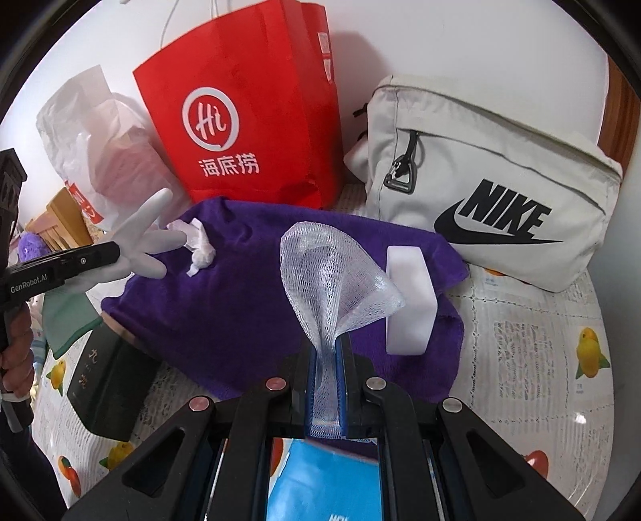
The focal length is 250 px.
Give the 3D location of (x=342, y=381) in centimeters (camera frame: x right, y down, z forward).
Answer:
(0.6, 3.8, 8.1)

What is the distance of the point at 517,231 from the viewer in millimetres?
183

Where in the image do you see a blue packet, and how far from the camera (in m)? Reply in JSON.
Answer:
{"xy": [324, 481], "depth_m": 0.100}

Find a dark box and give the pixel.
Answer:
[107, 384]

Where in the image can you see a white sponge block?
(408, 301)

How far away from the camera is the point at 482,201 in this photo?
189 millimetres

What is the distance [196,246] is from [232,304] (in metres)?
0.104

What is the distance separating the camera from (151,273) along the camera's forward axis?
7.26 inches

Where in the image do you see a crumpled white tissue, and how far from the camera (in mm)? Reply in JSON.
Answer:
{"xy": [200, 244], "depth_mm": 284}

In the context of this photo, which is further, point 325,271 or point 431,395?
point 431,395

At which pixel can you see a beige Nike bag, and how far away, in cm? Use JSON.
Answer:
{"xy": [500, 188], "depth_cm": 17.5}

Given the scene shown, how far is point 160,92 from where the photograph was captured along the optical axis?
18.9 centimetres

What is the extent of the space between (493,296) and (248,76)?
1.092ft

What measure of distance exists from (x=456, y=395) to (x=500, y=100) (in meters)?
0.280

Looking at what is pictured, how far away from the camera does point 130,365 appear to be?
0.171 meters

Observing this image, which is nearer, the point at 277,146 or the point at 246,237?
the point at 277,146

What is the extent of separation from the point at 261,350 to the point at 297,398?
0.153m

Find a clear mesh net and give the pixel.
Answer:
(320,264)

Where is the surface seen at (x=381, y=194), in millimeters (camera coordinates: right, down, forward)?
(59, -83, 248)

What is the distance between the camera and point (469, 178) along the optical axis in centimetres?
18.7

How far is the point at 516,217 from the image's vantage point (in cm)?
17.8

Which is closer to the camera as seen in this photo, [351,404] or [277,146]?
[351,404]

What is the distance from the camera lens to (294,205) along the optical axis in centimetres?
28.3
